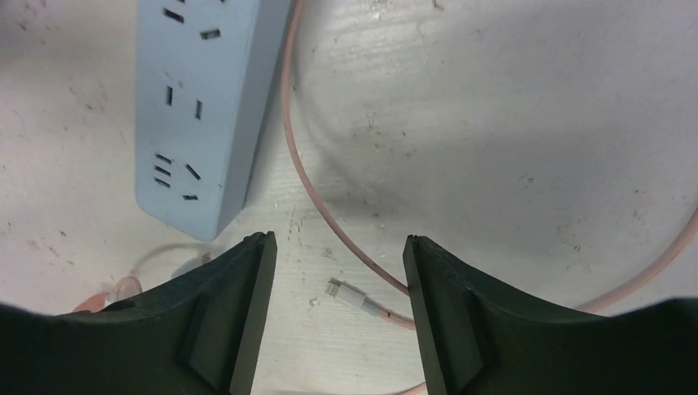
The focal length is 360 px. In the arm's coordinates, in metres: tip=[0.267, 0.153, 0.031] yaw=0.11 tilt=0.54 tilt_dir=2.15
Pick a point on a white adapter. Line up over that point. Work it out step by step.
White adapter: pixel (209, 44)
Going straight down, the gripper lands at: (353, 215)
Error right in the image ≈ -0.042 m
Error up in the image ≈ 0.075 m
Image right, in the arm's axes = (cos(yaw), sin(yaw)) = (cos(0.11), sin(0.11)) = (0.994, 0.110)
Image up, in the arm's axes = (-sin(yaw), cos(yaw)) = (-0.110, 0.994)
Move = error right * image right + error up * image up = -0.042 * (0.994, 0.110) + 0.075 * (-0.110, 0.994) = (-0.050, 0.070) m
Goal = tip + move = (0.267, 0.153) + (-0.050, 0.070) = (0.217, 0.223) m
Length of the move = sqrt((-0.050)^2 + 0.070^2) = 0.086 m
Lined up before the move (within 0.02 m)? 0.086 >= 0.02, so no
